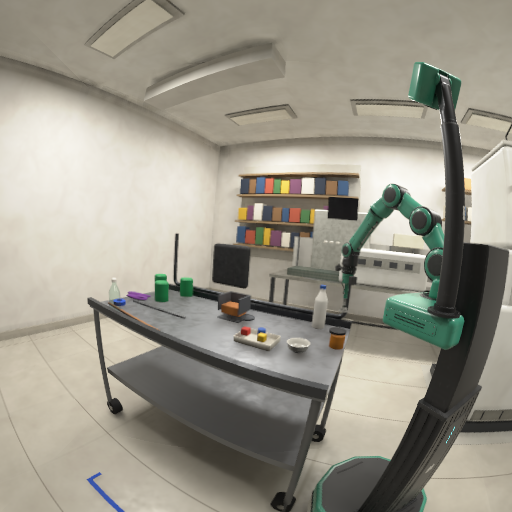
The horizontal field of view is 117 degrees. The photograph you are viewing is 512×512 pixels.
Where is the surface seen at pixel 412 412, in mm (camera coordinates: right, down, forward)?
(1309, 1309, 1512)

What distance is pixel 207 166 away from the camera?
16.315 feet

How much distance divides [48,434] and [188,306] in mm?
1385

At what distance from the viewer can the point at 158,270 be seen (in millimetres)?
4121

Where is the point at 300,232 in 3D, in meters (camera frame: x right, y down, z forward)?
(0.757, -0.400, 4.191)

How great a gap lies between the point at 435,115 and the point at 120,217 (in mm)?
4849

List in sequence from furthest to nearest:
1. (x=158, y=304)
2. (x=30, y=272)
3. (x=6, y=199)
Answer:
1. (x=30, y=272)
2. (x=6, y=199)
3. (x=158, y=304)

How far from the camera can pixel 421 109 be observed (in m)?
2.422

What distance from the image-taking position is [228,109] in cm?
346.0

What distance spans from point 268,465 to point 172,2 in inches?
137.05

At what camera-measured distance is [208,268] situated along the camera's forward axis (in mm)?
5437

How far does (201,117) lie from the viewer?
3762mm

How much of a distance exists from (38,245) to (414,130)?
563.0 cm

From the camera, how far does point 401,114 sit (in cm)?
271.4

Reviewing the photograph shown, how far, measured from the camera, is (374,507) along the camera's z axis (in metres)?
0.519

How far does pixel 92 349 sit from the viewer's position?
2184 mm

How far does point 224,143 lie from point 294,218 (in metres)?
2.420

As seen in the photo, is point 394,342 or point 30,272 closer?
point 30,272

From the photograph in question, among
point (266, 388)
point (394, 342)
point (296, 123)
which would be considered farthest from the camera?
point (296, 123)

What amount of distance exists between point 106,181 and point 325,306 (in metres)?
3.284

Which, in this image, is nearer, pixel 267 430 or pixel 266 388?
pixel 267 430

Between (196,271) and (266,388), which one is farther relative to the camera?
(196,271)

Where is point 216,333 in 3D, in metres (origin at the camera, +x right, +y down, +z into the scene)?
(-0.189, 0.371, 1.147)
